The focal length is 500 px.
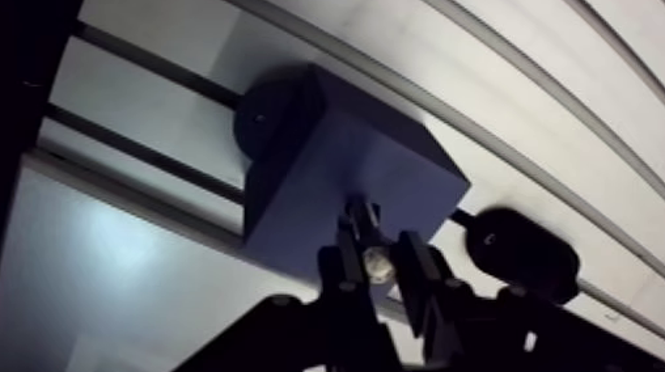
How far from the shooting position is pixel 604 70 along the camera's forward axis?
0.898ft

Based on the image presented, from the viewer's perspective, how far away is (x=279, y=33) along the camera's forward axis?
0.243 meters

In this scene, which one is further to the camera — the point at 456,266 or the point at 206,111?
the point at 456,266

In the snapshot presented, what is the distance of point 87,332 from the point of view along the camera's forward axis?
0.995 feet

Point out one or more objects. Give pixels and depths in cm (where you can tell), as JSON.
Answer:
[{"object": "blue block", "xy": [326, 161], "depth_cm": 20.2}, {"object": "small metal bolt", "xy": [375, 265]}]

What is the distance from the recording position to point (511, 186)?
30.5cm

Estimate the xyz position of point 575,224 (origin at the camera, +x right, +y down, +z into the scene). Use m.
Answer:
(0.173, 0.026, 0.328)

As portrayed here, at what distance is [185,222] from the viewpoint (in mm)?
282

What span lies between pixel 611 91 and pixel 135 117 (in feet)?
0.939

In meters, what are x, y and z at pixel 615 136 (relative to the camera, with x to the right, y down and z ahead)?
(0.196, -0.035, 0.306)

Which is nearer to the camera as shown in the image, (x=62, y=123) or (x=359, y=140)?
(x=359, y=140)

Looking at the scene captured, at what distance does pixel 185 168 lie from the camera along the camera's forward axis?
278 millimetres

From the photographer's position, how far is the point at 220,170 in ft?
0.898

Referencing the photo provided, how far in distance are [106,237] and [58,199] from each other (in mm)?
37

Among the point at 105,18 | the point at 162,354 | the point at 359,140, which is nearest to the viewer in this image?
the point at 359,140

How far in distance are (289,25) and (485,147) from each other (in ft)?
0.445

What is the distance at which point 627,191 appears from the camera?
0.321 metres

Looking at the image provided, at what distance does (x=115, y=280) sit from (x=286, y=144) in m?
0.150
